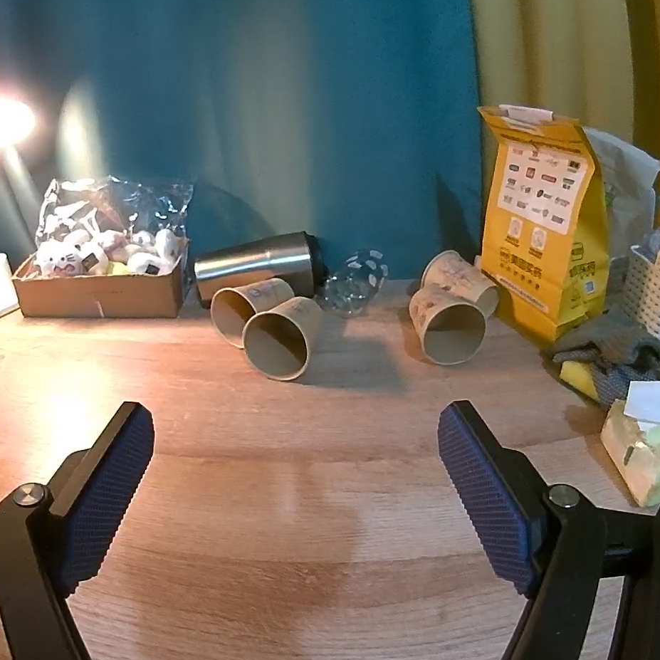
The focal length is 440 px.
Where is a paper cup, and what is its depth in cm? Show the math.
Position in the image: (236, 304)
Opposite edges: (217, 331), (271, 278)
Apparent span = √((271 - 217)² + (331 - 278)²) = 76 px
Physical span ≈ 8.9 cm
Distance from the camera = focal length × physical span / apparent span = 440 × 8.9 / 76 = 51.5 cm
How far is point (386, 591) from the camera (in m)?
0.225
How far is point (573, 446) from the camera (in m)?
0.308
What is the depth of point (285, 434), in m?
0.368
